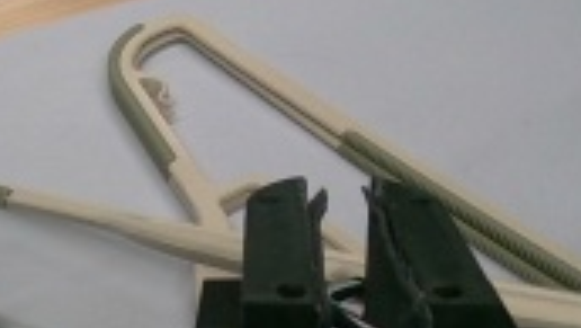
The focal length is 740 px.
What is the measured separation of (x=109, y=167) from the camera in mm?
304

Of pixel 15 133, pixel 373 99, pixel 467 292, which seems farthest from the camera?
pixel 373 99

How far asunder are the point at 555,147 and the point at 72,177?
0.705 feet

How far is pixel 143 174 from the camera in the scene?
0.997 ft

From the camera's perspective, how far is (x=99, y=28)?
0.401 m

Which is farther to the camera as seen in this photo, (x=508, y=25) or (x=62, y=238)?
(x=508, y=25)

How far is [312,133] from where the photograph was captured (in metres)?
0.335

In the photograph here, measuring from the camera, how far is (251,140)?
32.8 centimetres

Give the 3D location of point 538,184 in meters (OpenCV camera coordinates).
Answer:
(0.106, 0.009, 0.317)

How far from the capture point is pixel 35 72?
0.360 m

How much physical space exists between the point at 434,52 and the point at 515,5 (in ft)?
0.305

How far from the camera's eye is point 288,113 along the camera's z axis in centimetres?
34.5

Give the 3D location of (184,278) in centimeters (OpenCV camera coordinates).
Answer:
(-3.8, 4.1, 25.7)

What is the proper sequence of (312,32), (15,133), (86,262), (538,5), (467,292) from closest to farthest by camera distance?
(467,292)
(86,262)
(15,133)
(312,32)
(538,5)

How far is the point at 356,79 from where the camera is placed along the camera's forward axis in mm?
376

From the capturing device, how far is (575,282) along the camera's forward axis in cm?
26.4

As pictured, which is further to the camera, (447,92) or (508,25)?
(508,25)

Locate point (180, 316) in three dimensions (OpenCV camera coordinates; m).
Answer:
(-0.037, 0.051, 0.243)

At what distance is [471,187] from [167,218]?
0.127 metres

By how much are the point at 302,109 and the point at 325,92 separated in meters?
0.026

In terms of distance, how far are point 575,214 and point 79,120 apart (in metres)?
0.218

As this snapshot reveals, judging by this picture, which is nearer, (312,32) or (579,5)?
(312,32)

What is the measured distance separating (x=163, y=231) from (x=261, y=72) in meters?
0.127
